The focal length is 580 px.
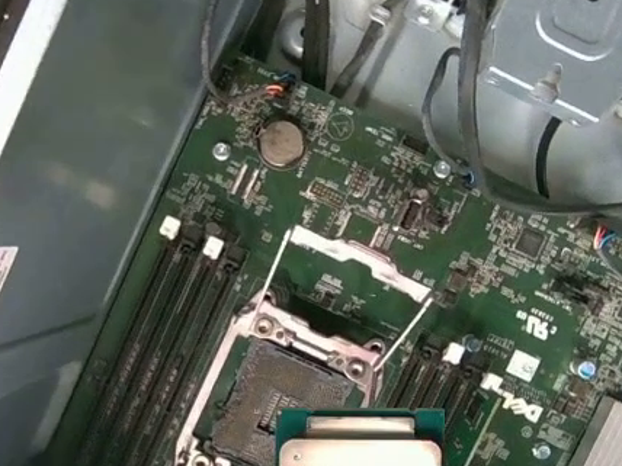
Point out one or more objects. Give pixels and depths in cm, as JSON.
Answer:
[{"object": "load plate", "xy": [358, 262], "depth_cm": 27.0}, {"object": "socket", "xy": [285, 392], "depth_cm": 26.3}, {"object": "motherboard", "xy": [561, 341], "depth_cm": 26.5}]

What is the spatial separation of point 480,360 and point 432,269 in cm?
4.7

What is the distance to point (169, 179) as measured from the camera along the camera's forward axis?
271mm

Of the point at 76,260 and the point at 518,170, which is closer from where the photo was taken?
the point at 76,260

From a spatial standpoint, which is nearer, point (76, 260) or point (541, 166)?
point (76, 260)

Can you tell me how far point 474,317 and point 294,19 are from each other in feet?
0.55

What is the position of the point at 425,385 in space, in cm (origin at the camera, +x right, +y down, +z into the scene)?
(5.3, 7.1, 26.0)

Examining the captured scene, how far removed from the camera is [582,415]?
0.26m

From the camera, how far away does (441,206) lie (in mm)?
267

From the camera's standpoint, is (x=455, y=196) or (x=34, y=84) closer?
(x=34, y=84)

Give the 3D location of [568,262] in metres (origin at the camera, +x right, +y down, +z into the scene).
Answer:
(0.121, 0.014, 0.266)

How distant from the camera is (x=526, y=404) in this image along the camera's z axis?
10.43 inches

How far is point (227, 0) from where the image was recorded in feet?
0.81

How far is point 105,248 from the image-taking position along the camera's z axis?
236mm

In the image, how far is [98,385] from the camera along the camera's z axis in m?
0.27

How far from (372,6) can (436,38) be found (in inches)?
1.36

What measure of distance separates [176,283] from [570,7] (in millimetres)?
189

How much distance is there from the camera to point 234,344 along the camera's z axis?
10.47 inches
